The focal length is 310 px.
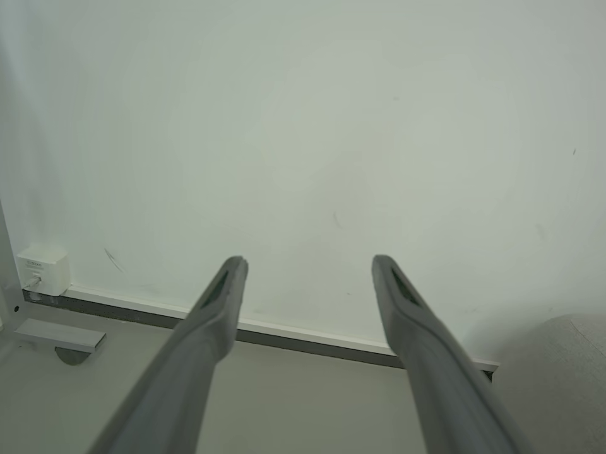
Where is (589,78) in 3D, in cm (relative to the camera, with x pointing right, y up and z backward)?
(48.0, 24.8, -49.3)

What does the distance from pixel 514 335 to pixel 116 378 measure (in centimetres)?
87.6

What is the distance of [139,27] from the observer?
1.525 feet

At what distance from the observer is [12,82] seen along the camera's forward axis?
0.495 meters

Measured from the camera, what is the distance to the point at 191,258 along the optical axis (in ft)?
2.112

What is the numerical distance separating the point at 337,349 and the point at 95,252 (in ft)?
1.891

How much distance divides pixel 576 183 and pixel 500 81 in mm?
259

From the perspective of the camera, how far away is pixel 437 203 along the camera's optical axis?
59.3 cm

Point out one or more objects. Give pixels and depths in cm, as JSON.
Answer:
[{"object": "white wall", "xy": [302, 127], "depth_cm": 53.1}]

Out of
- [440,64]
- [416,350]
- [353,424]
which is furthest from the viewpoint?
[353,424]

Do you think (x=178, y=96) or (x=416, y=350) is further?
(x=178, y=96)

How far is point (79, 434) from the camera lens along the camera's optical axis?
0.484 meters

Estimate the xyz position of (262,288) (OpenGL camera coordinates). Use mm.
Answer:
(-90, -134, -678)

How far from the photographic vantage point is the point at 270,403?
606 millimetres

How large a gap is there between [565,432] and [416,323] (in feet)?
2.044

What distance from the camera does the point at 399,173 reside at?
567 mm

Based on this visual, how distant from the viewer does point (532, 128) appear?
53.2 centimetres

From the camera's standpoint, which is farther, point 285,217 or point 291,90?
point 285,217
